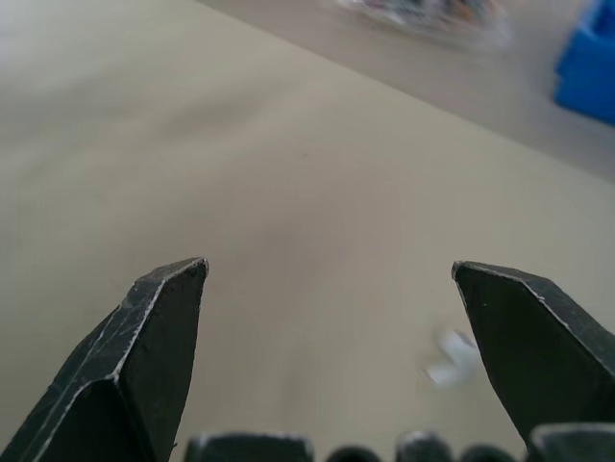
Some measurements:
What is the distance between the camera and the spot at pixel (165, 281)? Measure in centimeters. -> Its depth is about 7.5 cm.
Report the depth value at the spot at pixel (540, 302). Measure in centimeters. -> The spot at pixel (540, 302) sits about 6.9 cm away.
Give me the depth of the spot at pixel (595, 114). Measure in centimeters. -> The depth is 30.4 cm.
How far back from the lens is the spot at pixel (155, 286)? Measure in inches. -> Roughly 2.9 in from the viewpoint.
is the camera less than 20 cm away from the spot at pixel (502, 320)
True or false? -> True
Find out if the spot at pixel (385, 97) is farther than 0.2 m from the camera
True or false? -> True
